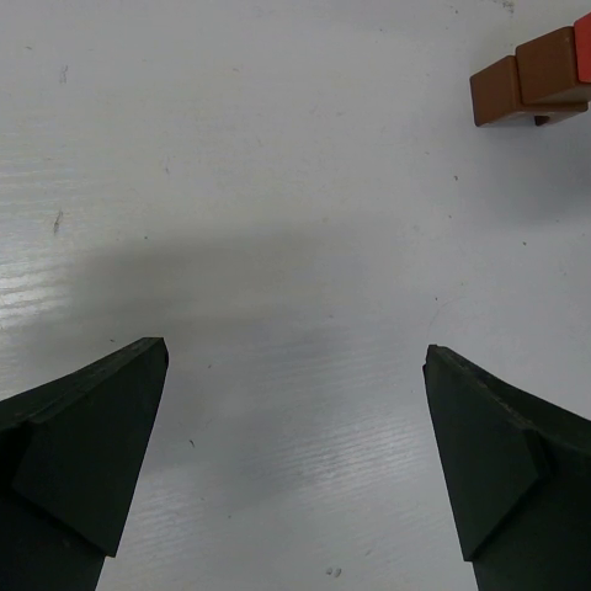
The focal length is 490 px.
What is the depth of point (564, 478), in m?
0.07
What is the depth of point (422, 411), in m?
0.27
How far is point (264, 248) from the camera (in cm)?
23.0
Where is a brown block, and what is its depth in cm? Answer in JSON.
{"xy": [546, 58], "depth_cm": 24.2}
